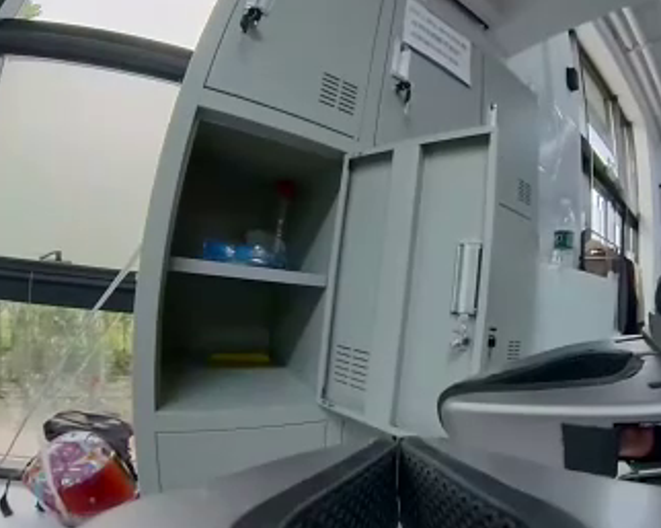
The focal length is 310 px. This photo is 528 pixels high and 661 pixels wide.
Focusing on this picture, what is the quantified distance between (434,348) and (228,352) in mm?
590

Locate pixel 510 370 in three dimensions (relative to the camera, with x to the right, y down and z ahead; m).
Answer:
(0.090, 0.054, 0.135)

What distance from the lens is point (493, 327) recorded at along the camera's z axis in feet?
2.168

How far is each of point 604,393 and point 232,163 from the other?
70.3 cm

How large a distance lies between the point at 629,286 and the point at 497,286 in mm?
2042

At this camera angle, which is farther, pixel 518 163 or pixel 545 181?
pixel 545 181

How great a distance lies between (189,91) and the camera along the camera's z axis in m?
0.407

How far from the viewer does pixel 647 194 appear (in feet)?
11.336

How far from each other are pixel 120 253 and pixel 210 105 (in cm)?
79.6

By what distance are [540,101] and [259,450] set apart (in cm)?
128.7

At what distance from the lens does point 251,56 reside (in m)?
0.443

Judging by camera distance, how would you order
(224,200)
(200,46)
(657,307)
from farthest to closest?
(224,200), (200,46), (657,307)

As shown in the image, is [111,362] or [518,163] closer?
[518,163]

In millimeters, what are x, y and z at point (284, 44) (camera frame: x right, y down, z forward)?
(-86, -360, 464)

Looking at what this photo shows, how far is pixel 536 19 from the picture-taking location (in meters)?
1.169

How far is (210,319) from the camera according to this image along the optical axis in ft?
2.534

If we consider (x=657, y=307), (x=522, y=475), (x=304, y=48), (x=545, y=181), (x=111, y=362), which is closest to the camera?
(x=522, y=475)

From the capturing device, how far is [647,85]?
296.7 cm

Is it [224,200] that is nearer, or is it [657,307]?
[657,307]

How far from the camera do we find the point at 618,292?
1677 mm

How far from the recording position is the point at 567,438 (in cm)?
7.3

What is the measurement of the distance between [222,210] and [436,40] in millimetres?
640

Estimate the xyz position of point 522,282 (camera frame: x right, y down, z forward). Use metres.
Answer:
(0.506, 0.044, 0.722)
